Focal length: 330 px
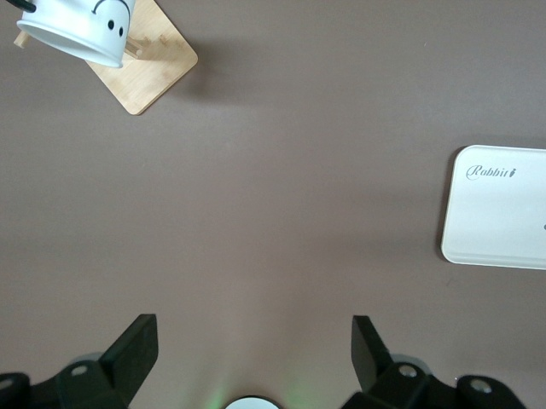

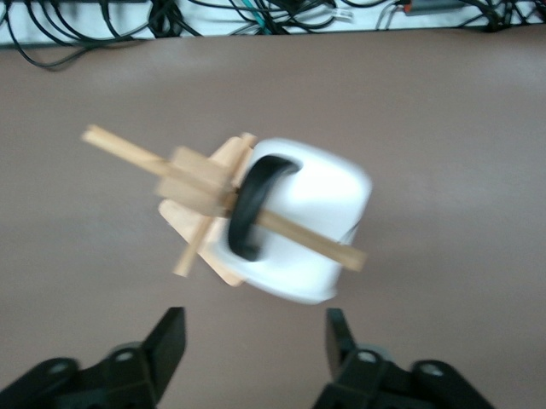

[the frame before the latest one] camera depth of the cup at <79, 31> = 30.9cm
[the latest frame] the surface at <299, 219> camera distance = 20.5cm
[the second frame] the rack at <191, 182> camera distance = 15.5cm
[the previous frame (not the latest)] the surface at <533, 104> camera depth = 57.7cm
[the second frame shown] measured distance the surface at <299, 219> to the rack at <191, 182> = 7.6cm
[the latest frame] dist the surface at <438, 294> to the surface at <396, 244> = 10.1cm
